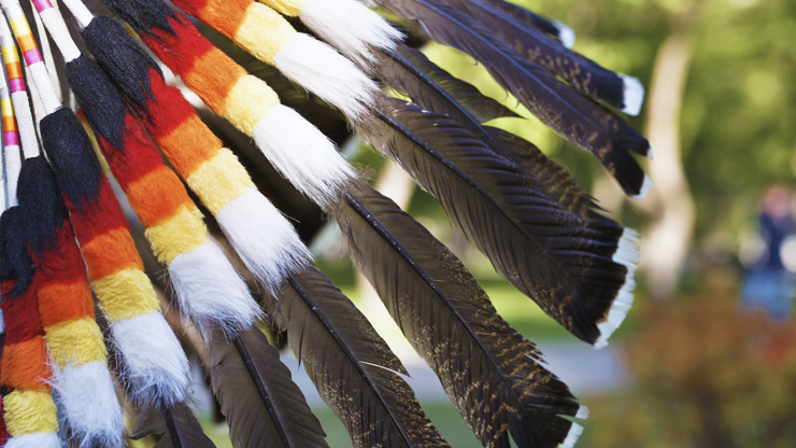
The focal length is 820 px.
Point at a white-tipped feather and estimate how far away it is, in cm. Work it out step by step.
Position in the image: (626, 289)
Opposite edges: (607, 345), (635, 231)
Span in the image = √((635 - 607)² + (345 - 231)²) = 117 px
True span ≈ 6.5 cm
Distance from the camera = focal length × true span / span in the image = 820 × 6.5 / 117 = 45.6 cm
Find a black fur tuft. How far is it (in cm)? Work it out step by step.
Position in the image: (71, 156)
Opposite edges: (55, 111), (88, 205)
Span in the image = √((88 - 55)² + (205 - 111)²) = 100 px
True span ≈ 5.0 cm
Distance from the camera = focal length × true span / span in the image = 820 × 5.0 / 100 = 41.0 cm
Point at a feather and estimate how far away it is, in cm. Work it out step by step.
Position in the image: (509, 218)
Opposite edges: (384, 103), (610, 304)
Span in the image = √((610 - 384)² + (304 - 103)²) = 302 px
True span ≈ 16.9 cm
Distance from the camera = focal length × true span / span in the image = 820 × 16.9 / 302 = 45.9 cm
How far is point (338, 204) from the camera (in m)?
0.436
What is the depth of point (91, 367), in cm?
39.9
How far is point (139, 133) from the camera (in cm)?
41.6
